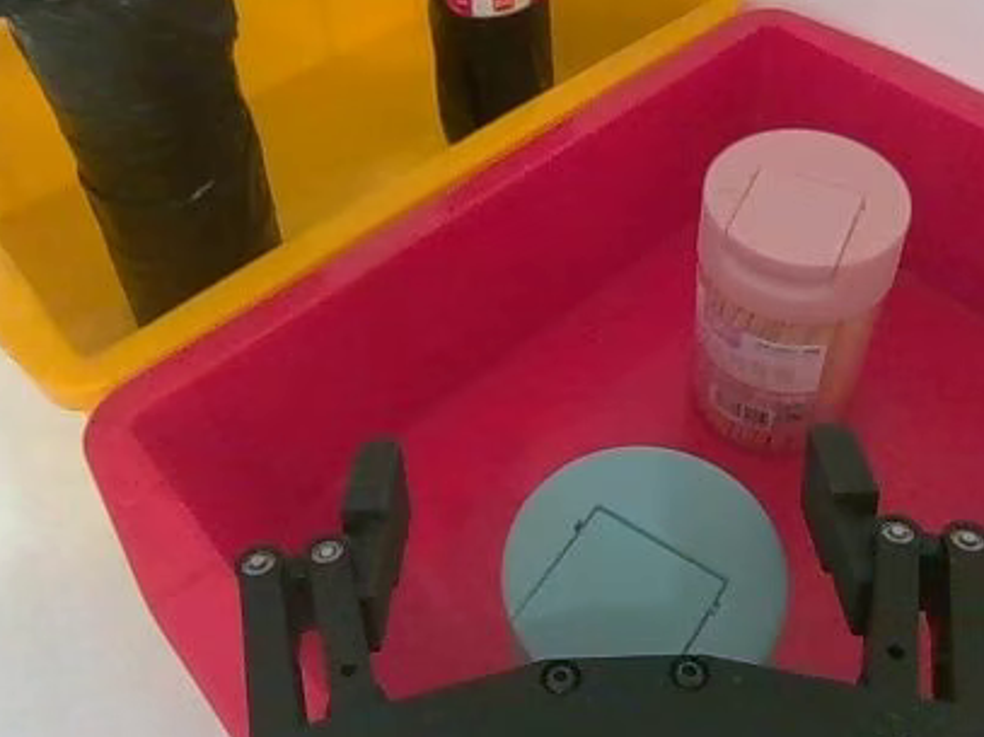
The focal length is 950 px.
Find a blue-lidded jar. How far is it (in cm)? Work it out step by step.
Location: (641, 573)
Endpoints: (504, 551), (784, 557)
Span in pixels = √((784 - 504)² + (557 - 551)²) = 280 px
True span ≈ 4.8 cm
Distance = focal length × true span / span in pixels = 950 × 4.8 / 280 = 16.3 cm
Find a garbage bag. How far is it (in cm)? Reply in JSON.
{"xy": [131, 78], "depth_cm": 21.9}
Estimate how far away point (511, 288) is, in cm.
27.6
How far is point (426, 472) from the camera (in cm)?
26.7
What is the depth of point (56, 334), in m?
0.219
